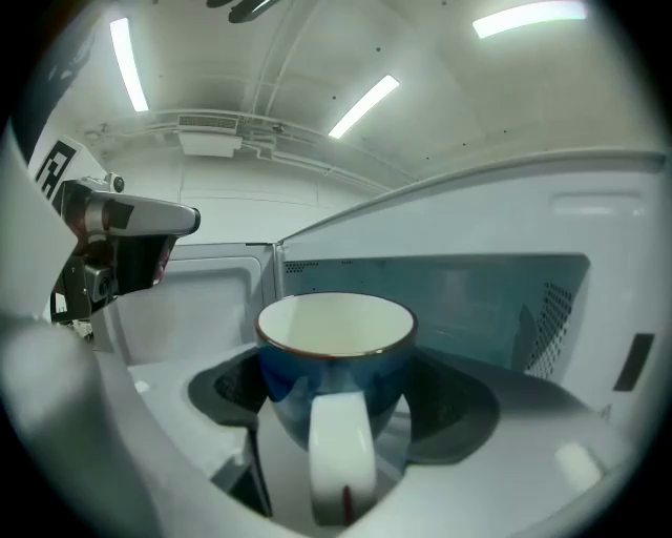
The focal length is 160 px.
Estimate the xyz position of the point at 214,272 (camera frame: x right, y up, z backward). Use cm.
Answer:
(-18.3, -0.6, -20.7)

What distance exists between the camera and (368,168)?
158.19 inches

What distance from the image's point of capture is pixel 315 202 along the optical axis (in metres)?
3.35

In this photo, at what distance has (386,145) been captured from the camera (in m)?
3.33

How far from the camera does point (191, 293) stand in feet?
0.62

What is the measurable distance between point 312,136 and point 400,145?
2262mm

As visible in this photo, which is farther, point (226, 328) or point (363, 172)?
point (363, 172)

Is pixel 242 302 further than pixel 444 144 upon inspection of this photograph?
No

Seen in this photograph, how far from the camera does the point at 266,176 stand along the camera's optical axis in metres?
2.76

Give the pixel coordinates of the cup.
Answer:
(333,347)

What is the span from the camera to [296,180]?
309.5 cm

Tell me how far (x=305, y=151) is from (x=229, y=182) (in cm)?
169.6

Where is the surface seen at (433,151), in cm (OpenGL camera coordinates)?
(261.4, 314.2, -330.5)

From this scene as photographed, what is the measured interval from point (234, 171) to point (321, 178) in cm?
188.1

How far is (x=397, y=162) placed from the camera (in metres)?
4.07

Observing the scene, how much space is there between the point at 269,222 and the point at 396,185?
4174 mm

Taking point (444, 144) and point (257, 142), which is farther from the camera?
point (444, 144)

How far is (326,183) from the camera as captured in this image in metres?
3.47
